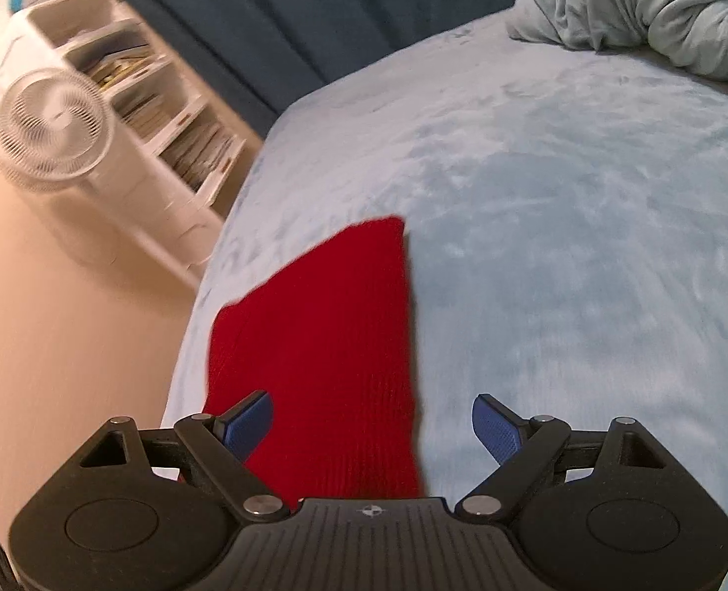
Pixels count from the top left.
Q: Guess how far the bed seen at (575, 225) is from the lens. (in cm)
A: 32.7 cm
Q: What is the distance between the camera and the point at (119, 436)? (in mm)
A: 75 mm
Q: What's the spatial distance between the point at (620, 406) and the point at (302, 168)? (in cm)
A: 74.8 cm
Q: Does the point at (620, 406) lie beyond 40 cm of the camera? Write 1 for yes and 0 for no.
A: 0
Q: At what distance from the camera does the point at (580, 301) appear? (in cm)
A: 28.1 cm
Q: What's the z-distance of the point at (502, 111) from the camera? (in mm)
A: 522 mm
